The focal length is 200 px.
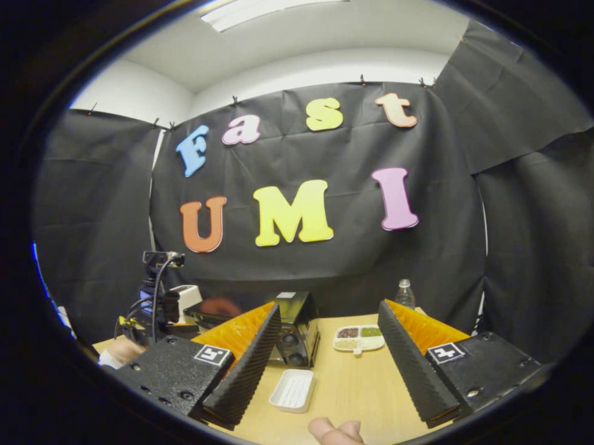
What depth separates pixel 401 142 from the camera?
2.617ft

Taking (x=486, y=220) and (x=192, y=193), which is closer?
(x=486, y=220)

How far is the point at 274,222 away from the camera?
3.046 ft

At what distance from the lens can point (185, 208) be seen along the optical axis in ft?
3.13

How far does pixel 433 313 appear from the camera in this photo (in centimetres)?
68.0

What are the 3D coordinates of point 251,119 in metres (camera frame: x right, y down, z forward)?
(-0.287, -0.674, 0.997)

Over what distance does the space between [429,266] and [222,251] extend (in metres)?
0.97

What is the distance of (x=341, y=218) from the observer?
0.85 metres

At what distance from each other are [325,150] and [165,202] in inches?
36.54

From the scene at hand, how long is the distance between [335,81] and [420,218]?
1.09 meters

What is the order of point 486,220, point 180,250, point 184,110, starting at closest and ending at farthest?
1. point 486,220
2. point 180,250
3. point 184,110

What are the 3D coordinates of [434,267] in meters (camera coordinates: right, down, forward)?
(0.599, 0.226, 0.703)

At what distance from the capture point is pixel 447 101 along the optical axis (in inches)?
26.34

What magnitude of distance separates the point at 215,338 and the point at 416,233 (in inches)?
33.97

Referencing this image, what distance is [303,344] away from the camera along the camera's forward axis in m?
0.39

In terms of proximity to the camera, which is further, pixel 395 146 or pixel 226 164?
pixel 226 164

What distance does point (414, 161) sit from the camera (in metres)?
0.76

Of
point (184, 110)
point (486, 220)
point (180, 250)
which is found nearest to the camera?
point (486, 220)

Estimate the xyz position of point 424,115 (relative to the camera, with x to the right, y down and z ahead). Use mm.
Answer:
(648, -669, 755)

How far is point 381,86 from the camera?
33.85 inches

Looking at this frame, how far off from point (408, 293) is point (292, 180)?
736mm

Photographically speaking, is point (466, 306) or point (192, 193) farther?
point (192, 193)

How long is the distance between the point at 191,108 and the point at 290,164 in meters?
1.06
